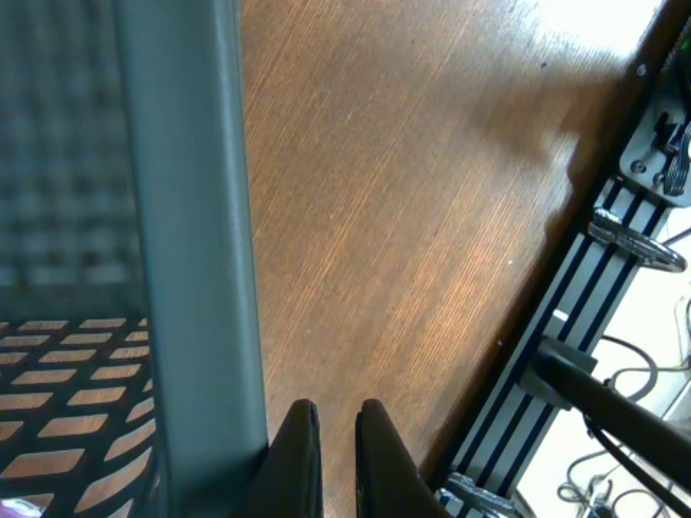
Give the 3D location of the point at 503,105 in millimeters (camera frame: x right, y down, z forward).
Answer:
(117, -114, 345)

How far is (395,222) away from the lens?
0.351 meters

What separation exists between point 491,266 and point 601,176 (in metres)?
0.107

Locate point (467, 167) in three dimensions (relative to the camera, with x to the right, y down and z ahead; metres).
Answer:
(0.091, -0.069, 0.349)

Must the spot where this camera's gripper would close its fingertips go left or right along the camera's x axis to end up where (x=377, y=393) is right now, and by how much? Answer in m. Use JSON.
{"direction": "right", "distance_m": 0.024}

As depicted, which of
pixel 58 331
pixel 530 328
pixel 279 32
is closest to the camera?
pixel 58 331

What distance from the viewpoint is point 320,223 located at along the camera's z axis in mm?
347

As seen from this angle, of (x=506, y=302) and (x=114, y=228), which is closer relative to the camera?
(x=114, y=228)

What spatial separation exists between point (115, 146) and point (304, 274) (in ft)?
0.502

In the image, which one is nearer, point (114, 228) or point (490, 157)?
point (114, 228)

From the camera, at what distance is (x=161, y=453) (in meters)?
0.078

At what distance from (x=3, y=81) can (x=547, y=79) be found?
14.59 inches

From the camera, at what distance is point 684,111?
12.91 inches

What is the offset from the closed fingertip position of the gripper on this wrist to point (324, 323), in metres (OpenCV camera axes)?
(-0.017, 0.015, 0.262)

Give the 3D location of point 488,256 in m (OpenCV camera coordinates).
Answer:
(0.111, -0.002, 0.359)

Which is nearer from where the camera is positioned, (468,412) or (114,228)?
(114,228)

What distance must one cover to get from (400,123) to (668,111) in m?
0.193

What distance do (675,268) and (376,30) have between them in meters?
0.285

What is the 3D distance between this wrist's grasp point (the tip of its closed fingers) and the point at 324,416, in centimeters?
28.7

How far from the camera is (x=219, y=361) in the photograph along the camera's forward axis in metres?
0.077

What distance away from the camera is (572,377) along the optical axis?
0.321 meters

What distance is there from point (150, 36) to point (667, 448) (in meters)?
0.286

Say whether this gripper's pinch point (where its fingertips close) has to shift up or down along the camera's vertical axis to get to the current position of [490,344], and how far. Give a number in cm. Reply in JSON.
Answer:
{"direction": "down", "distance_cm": 3.4}

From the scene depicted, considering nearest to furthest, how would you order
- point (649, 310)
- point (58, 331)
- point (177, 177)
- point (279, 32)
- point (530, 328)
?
point (177, 177) < point (58, 331) < point (279, 32) < point (530, 328) < point (649, 310)

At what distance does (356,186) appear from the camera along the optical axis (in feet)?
1.132

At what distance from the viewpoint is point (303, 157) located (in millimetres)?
339

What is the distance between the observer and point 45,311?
1.038 ft
